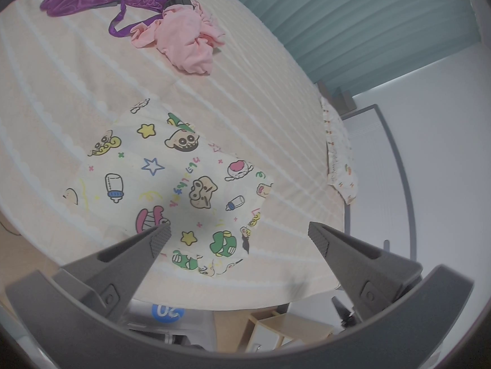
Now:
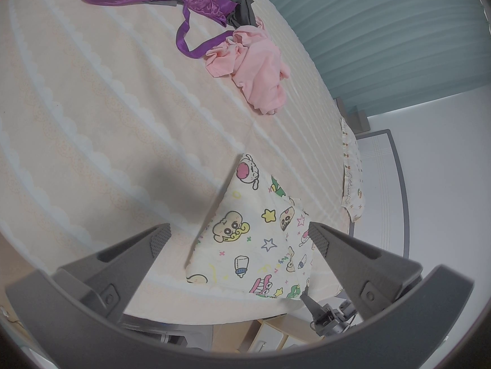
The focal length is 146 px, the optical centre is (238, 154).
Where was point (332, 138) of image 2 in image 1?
[307, 113]
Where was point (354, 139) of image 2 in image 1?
[337, 116]
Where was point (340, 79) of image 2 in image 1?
[317, 61]
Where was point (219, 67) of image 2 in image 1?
[142, 39]
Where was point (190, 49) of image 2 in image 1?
[117, 30]
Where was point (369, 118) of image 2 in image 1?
[354, 97]
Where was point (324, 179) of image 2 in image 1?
[293, 149]
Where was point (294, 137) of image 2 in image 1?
[239, 99]
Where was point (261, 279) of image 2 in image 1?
hidden
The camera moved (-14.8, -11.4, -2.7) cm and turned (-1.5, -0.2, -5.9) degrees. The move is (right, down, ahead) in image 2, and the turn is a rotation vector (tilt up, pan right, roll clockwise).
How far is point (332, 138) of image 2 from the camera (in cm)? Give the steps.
Match in image 1: (307, 113)
Lens distortion: too large to triangulate
Estimated depth ≈ 76.4 cm
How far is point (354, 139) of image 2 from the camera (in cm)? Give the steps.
Match in image 1: (337, 116)
Lens distortion: too large to triangulate
Estimated depth ≈ 95.4 cm
